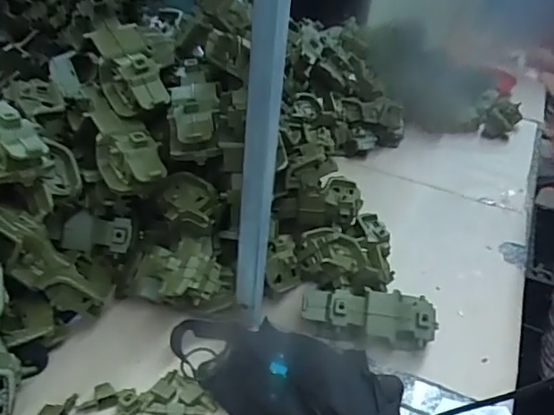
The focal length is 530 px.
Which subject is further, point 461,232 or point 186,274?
point 461,232

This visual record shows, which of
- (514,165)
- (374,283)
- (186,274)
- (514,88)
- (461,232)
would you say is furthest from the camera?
(514,88)

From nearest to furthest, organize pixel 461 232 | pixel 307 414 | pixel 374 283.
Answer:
pixel 307 414, pixel 374 283, pixel 461 232

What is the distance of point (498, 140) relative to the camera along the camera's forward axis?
1436 mm

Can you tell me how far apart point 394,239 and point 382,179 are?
0.25m

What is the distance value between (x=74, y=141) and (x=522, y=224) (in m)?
0.86

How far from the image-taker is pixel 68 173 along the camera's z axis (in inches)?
26.85

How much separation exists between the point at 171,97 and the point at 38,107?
167mm

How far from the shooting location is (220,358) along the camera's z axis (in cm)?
65.6

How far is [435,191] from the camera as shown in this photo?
115.2 cm

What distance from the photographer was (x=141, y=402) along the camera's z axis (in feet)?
2.06

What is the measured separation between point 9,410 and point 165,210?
29.7 centimetres

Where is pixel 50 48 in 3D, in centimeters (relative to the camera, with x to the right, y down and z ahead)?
(-94.4, -66.2, 222.7)

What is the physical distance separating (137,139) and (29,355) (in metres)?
0.29

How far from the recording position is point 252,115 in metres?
0.63

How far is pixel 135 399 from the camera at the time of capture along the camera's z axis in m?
0.63

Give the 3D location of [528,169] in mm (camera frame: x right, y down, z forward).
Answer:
(611, -92, 1303)

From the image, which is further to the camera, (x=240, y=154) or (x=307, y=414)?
(x=240, y=154)

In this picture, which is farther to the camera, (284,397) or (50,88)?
(50,88)

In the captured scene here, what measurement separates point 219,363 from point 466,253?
535mm

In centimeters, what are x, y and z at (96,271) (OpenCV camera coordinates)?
(-24.1, 8.5, 71.3)

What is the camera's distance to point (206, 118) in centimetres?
67.5

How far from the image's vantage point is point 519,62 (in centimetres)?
194.8
